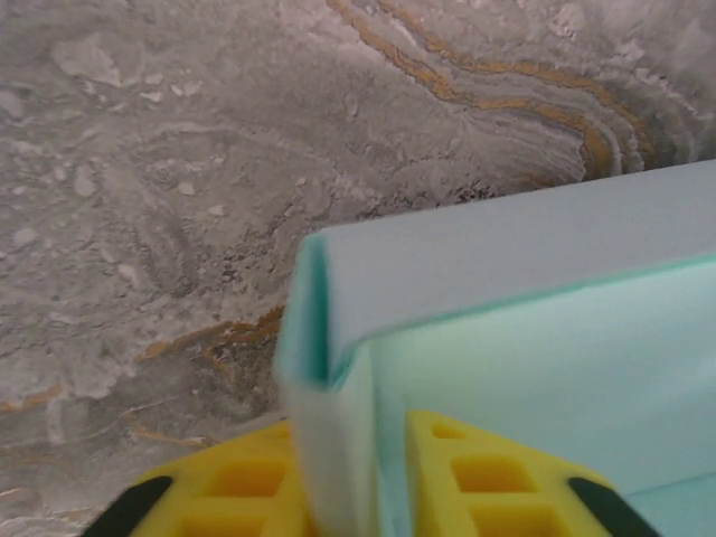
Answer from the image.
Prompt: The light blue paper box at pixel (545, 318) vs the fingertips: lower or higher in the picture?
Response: higher

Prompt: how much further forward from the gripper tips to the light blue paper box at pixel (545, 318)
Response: 0.015 metres

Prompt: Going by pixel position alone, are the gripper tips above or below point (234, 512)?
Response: above

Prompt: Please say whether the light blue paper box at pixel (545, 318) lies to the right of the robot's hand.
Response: yes

